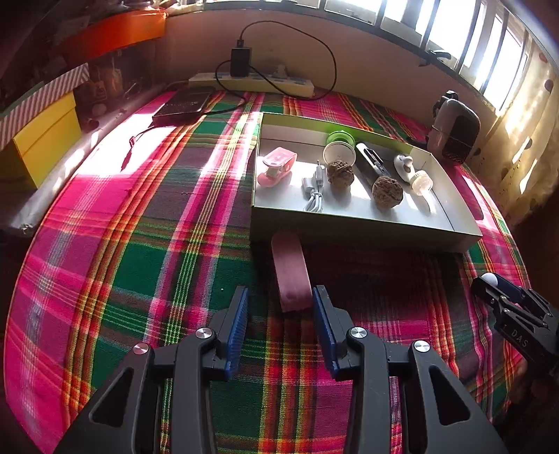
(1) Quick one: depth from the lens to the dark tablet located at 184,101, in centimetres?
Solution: 27.0 cm.
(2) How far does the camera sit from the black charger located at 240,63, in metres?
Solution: 0.321 m.
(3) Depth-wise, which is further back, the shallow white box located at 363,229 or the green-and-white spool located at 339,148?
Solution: The green-and-white spool.
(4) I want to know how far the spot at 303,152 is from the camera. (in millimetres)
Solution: 228 mm.
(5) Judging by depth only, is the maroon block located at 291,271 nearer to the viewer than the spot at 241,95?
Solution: Yes.
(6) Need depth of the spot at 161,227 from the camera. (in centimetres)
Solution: 15.0 cm.
